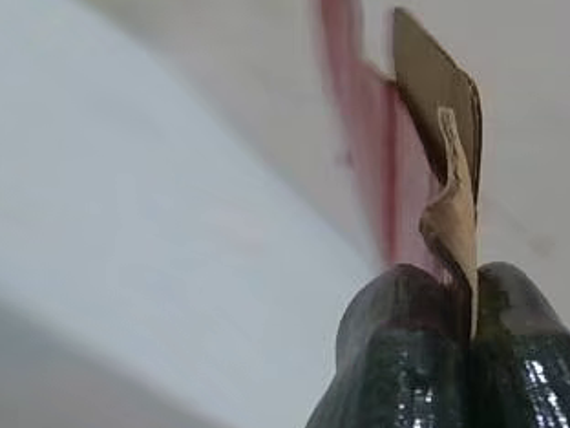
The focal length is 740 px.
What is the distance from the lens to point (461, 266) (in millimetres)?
82

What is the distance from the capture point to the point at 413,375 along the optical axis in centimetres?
6.4

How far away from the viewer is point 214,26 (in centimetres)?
97.3

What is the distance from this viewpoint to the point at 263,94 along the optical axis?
0.941 metres

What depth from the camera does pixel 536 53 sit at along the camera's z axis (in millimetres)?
858

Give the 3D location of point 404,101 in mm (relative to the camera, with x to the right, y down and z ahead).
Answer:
(16, -15, 101)

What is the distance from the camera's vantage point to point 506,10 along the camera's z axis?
872 mm

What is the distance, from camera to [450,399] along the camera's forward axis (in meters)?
0.064

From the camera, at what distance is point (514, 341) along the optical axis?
0.070 meters
